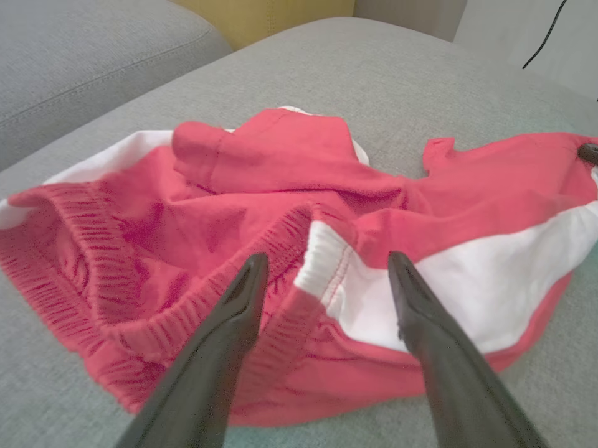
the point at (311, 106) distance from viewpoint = 27.2 cm
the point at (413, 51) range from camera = 38.1 cm
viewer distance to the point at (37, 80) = 35.7 cm
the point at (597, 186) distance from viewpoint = 17.4 cm
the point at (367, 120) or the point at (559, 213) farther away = the point at (367, 120)
